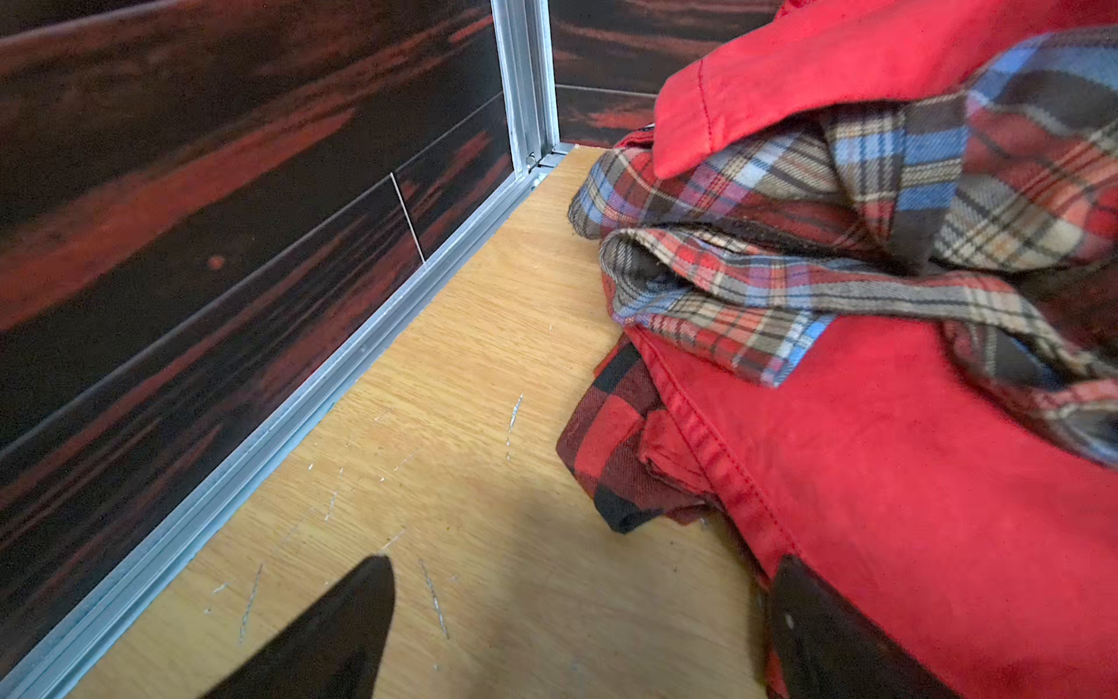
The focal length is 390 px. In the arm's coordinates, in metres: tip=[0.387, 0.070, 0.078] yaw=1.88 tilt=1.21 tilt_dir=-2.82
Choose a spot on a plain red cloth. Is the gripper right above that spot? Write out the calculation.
Plain red cloth: at (867, 469)
Where the gripper would land: (573, 634)
Error right in the picture: about 0.096 m
Error up in the picture: about 0.032 m
Picture right, in the arm's axes = (cos(yaw), sin(yaw)) = (cos(1.88), sin(1.88)) = (-0.304, 0.953)
Picture up, in the arm's axes = (-sin(yaw), cos(yaw)) = (-0.953, -0.304)
Move = error right * picture right + error up * picture up = 0.096 * (-0.304, 0.953) + 0.032 * (-0.953, -0.304) = (-0.060, 0.082) m
New position = tip + move = (0.387, 0.070) + (-0.060, 0.082) = (0.327, 0.152) m
Distance to move = sqrt((-0.060)^2 + 0.082^2) = 0.102 m
Lined up (within 0.02 m)? 0.102 >= 0.02, so no
